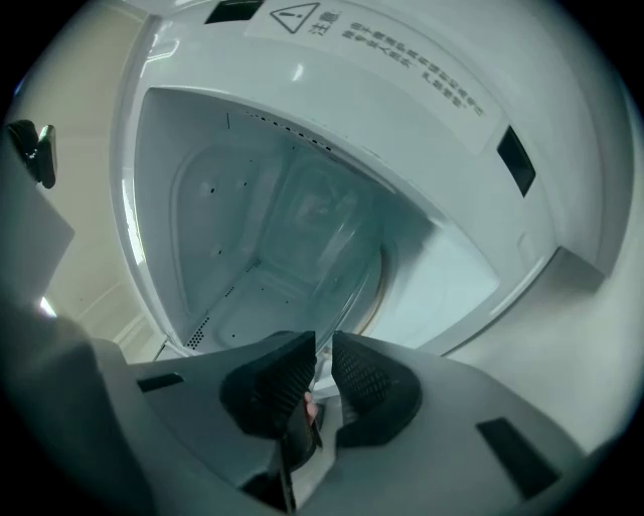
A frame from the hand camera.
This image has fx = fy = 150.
What's the camera's distance to the plate seen at (332, 242)? Answer: 32.2 cm
Check which of the point at (246, 339) and the point at (212, 240) is farther from the camera. Answer: The point at (246, 339)
Guess how far the point at (357, 315) is from the lens. Answer: 17.1 cm
checking depth order, the point at (317, 182) or the point at (206, 250) nearer the camera? Answer: The point at (206, 250)
